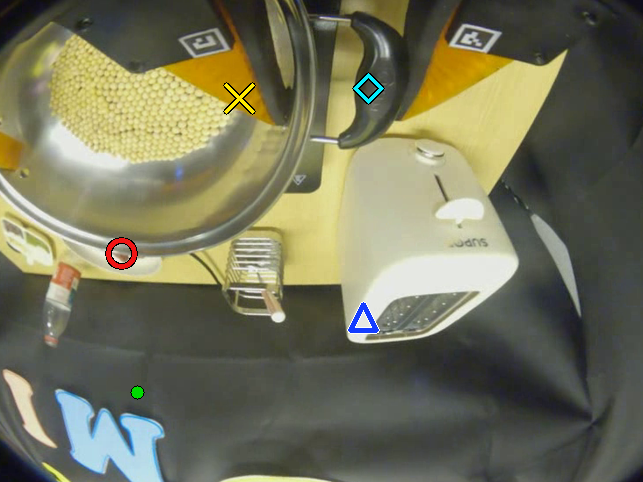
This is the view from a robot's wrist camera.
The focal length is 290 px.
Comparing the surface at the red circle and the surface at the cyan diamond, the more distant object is the surface at the red circle.
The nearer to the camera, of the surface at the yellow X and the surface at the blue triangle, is the surface at the yellow X.
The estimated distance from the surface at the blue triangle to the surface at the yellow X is 9 inches.
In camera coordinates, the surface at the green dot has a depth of 16 inches.
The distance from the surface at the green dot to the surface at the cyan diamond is 27 inches.
